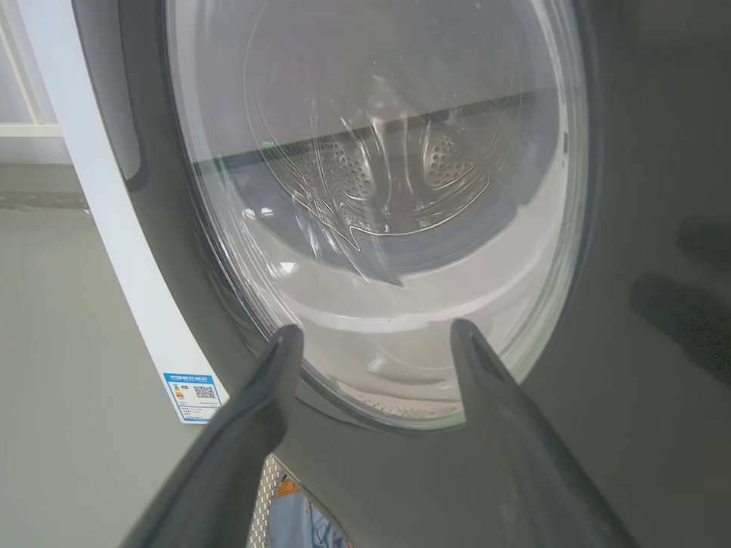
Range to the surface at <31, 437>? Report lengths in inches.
22.3 in

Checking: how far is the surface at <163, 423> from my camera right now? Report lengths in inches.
23.4 in

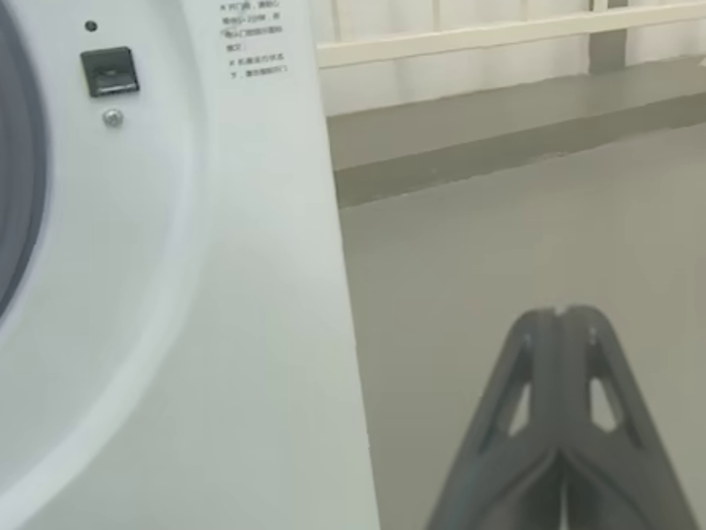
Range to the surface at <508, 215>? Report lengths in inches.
48.4 in

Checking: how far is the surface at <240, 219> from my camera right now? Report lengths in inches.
17.2 in

